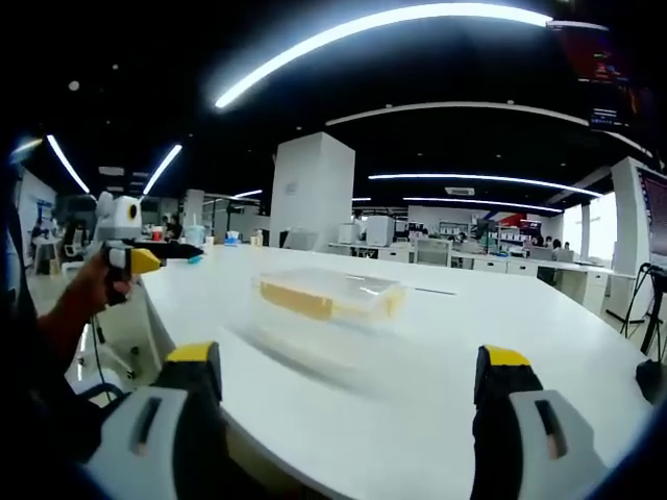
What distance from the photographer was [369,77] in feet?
6.719

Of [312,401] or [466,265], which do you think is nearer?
[312,401]

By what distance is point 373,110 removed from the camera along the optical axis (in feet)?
9.058

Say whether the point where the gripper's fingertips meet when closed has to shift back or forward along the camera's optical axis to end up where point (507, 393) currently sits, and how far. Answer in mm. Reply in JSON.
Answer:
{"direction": "back", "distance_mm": 74}

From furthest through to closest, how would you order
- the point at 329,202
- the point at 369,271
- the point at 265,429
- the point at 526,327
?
1. the point at 329,202
2. the point at 369,271
3. the point at 526,327
4. the point at 265,429

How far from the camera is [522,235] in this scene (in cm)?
429.5

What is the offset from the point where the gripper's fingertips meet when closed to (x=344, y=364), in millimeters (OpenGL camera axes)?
(-11, -73, -104)

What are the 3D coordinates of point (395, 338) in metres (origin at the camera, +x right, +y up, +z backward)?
(0.076, -0.126, -0.305)

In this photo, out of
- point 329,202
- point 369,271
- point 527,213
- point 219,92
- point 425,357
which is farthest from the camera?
point 527,213

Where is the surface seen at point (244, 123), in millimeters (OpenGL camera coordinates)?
(-1749, 2280, -3047)

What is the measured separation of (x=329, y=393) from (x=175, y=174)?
6.789 metres

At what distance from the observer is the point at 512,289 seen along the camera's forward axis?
0.607m

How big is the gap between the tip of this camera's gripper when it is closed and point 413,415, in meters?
0.098

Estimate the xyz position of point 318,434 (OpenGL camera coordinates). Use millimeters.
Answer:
(-20, -136, -123)

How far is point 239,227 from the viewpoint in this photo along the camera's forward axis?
17.109 feet

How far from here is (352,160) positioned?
412.5 cm

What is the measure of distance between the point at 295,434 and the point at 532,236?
20.239 feet

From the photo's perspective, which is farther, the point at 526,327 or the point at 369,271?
the point at 369,271

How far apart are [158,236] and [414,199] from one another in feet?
17.680

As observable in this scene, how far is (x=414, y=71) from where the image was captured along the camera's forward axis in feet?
5.936

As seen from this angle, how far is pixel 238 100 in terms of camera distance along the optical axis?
2.383 meters

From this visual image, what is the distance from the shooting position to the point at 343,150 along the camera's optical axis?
12.560ft

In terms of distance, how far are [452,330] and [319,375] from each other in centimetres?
23.8

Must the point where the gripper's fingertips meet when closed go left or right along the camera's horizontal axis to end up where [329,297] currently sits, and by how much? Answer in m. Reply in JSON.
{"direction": "left", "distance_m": 0.027}

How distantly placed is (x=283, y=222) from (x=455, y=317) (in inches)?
138.78

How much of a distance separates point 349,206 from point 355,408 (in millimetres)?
4027

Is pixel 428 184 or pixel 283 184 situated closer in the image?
pixel 283 184
